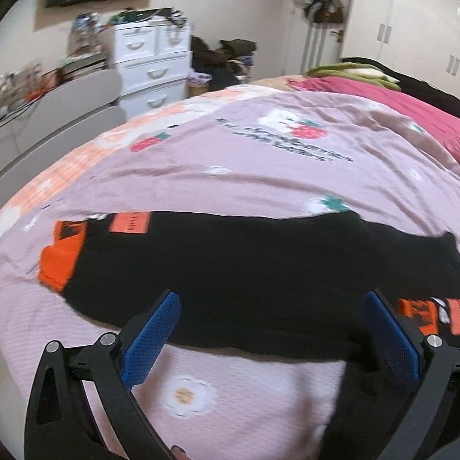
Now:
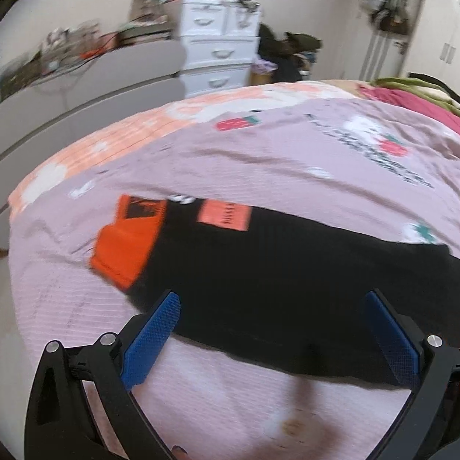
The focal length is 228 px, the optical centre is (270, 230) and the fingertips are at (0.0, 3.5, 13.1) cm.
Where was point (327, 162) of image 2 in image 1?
[228, 159]
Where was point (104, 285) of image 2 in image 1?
[49, 293]
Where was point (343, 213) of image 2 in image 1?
[237, 202]
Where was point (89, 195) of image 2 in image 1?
[36, 226]
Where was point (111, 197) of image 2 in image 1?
[51, 224]
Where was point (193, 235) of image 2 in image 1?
[108, 243]
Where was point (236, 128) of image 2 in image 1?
[148, 146]
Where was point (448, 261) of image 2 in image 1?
[361, 227]
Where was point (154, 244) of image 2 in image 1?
[80, 255]
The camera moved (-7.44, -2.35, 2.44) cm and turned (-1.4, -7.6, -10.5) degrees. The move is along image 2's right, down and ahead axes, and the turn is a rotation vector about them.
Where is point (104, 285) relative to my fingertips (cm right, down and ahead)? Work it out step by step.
Match in image 1: (49, 293)
Lens distortion: noticeable, but triangulation still works here
Corrected for the turn = (49, 293) rotated by (1.4, 7.6, 10.5) degrees = (96, 247)
Disparity in y = 247 − 285 = -38 px
Pixels from centre = 247 − 230 = 17 px
Depth = (focal length × move down − pixels from centre × move ahead) / disparity = (228 × (-2.35) − 17 × 2.44) / (-38) = (-535.8 − 41.48) / (-38) = -577.28 / (-38) = 15.2 cm
Right of the camera ≈ -14.2 cm
Down from the camera ≈ 4.7 cm
Offset = (right, down, depth) − fingertips = (-14.2, 4.7, 15.2) − (0.0, 3.5, 13.1) = (-14.2, 1.2, 2.1) cm
Between the fingers? no
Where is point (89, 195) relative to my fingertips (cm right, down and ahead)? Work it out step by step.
Match in image 1: (36, 226)
Lens distortion: too large to triangulate
Depth by eye ≈ 18.1 cm
Right of the camera ≈ -19.0 cm
Down from the camera ≈ -3.7 cm
Offset = (right, down, depth) − fingertips = (-19.0, -3.7, 18.1) − (0.0, 3.5, 13.1) = (-19.0, -7.2, 5.0) cm
Between the fingers? no
